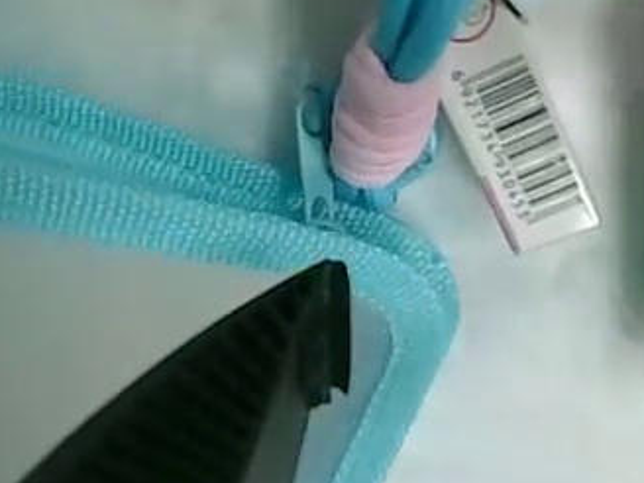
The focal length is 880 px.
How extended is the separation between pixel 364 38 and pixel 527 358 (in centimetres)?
7.8

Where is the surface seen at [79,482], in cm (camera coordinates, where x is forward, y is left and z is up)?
(9.7, 2.5, -2.5)

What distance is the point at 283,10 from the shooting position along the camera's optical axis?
0.15m

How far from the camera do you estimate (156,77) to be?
0.16m

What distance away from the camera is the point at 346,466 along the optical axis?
0.636ft

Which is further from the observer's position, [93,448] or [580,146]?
[580,146]

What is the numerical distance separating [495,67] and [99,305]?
9.2 centimetres

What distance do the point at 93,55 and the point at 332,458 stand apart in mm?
96

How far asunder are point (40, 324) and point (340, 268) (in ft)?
0.25

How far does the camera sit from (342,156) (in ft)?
0.51

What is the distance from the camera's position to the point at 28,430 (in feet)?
0.66

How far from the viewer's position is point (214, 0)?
0.490ft

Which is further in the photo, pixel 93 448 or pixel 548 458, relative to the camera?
pixel 548 458

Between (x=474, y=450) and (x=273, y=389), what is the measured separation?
0.304ft

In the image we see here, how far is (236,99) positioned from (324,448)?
0.08 metres

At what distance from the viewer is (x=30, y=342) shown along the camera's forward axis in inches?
7.48

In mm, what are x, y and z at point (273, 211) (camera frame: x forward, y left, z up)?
(168, 9, 6)

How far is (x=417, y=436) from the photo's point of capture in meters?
0.19

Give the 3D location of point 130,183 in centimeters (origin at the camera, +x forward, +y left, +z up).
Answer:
(16.7, 3.5, 1.1)

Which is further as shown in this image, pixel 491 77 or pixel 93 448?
pixel 491 77

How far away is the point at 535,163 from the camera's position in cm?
15.3
